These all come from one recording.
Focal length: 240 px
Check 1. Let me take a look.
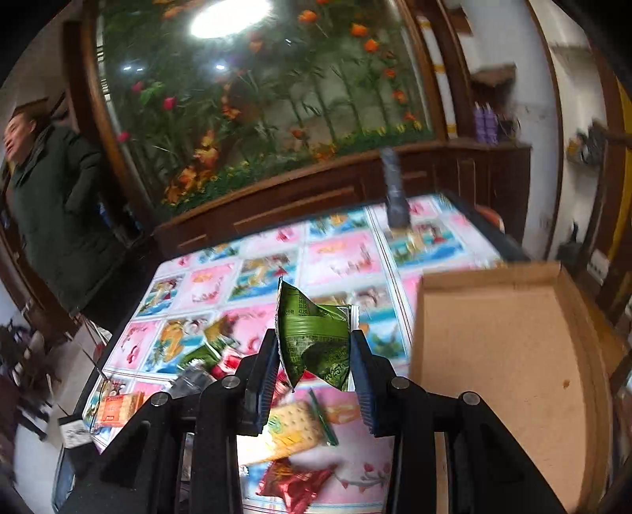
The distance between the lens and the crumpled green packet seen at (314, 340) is 0.107 m.
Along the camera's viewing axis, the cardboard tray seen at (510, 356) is 0.175 m out.
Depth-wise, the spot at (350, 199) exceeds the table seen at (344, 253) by 0.806 m.
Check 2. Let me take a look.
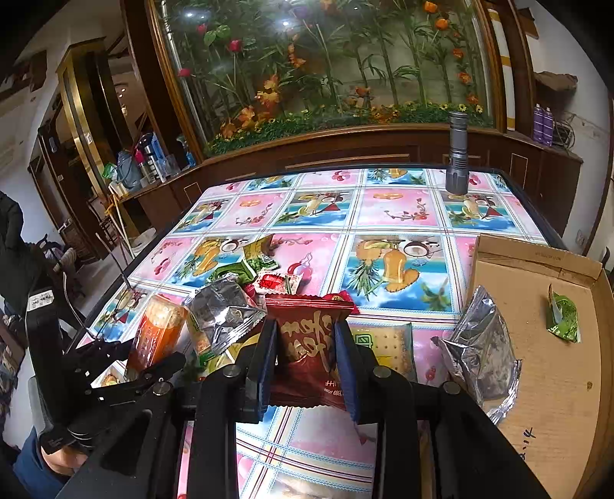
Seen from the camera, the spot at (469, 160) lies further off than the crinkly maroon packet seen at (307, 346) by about 0.821 m.
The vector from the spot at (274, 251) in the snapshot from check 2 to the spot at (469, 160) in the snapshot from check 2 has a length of 1.216 m.
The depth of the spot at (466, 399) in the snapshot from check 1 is 0.061 m.
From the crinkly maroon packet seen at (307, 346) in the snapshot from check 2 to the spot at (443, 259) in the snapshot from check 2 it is 0.232 m.
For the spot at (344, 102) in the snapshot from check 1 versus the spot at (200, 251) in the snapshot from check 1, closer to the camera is the spot at (200, 251) in the snapshot from check 1.
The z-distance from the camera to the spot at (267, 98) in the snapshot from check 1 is 0.974 m.
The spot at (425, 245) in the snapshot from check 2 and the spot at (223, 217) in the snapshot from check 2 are 0.407 m apart.
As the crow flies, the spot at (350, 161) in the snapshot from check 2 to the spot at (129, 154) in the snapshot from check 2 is 1.673 m.
